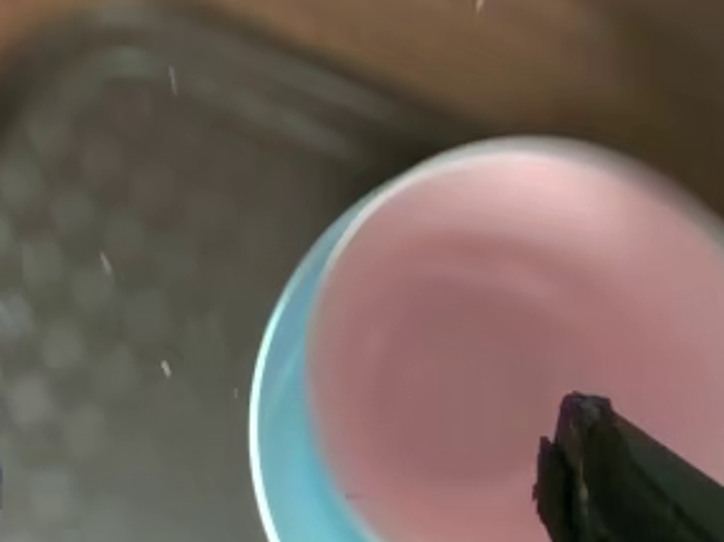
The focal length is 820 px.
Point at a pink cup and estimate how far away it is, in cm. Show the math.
Pixel: (536, 281)
Edge pixels: (342, 490), (721, 245)
Apparent size = √((721 − 342)² + (490 − 245)²) = 451 px
True size ≈ 10.0 cm
Depth = focal length × true size ÷ apparent size = 820 × 10.0 ÷ 451 = 18.2 cm
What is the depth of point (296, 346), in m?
0.18
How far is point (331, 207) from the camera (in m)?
0.24
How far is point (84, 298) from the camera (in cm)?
23.5
